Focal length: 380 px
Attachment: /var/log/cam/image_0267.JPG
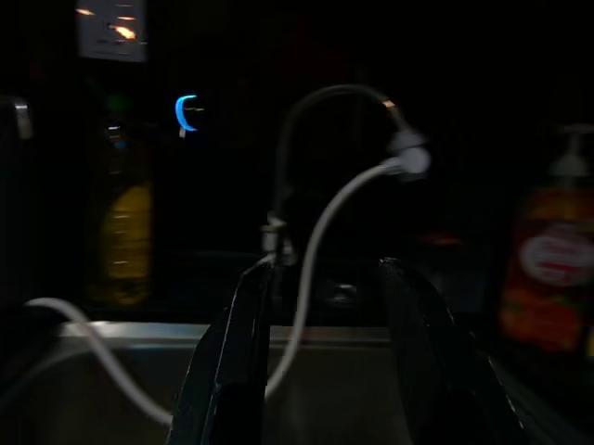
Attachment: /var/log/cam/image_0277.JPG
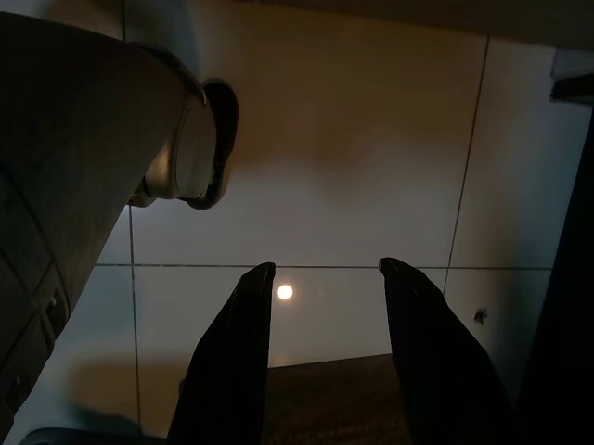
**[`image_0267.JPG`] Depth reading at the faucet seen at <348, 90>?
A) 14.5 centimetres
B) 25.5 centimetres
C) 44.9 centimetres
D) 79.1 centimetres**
C

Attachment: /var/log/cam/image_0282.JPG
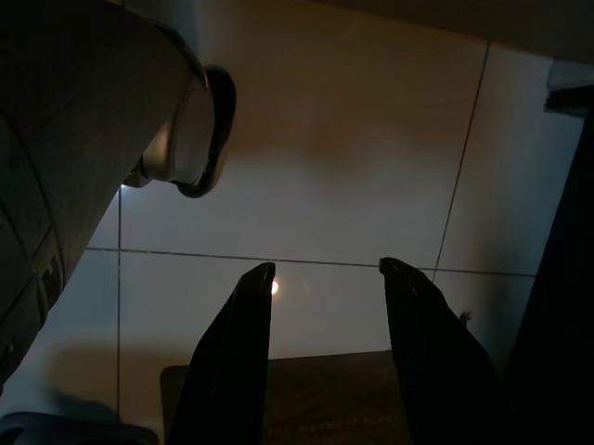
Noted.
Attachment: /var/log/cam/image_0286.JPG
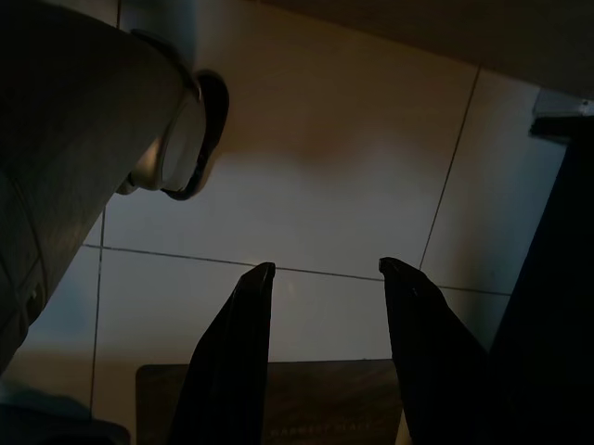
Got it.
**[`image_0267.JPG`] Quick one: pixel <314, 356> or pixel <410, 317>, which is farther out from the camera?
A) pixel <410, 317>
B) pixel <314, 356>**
B

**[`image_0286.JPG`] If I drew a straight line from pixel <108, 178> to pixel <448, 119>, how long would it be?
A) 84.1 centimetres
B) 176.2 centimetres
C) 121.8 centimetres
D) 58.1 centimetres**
D

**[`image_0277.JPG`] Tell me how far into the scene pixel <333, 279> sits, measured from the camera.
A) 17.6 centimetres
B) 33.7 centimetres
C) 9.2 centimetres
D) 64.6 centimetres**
D

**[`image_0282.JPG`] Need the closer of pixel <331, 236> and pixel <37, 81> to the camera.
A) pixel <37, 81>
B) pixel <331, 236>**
A

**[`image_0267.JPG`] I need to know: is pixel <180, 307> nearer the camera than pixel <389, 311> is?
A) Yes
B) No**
B

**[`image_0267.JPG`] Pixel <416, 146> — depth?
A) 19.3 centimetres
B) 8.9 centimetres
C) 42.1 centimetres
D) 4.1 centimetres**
C

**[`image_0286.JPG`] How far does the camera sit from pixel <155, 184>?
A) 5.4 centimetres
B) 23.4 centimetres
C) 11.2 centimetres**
B

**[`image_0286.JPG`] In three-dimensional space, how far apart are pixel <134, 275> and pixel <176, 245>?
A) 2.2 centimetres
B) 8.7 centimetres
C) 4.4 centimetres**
B

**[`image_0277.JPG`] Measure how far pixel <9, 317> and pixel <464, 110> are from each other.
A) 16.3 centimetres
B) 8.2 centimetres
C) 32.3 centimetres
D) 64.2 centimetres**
D

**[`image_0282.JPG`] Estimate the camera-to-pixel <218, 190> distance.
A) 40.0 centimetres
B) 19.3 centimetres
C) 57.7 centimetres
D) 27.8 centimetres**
C

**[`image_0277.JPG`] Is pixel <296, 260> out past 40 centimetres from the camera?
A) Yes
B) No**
A

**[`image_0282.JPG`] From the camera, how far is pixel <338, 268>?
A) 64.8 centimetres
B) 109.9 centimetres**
A

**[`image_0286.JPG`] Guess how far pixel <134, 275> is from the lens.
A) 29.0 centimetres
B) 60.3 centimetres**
B

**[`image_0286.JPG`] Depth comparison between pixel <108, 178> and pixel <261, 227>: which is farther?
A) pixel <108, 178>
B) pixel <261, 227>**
B

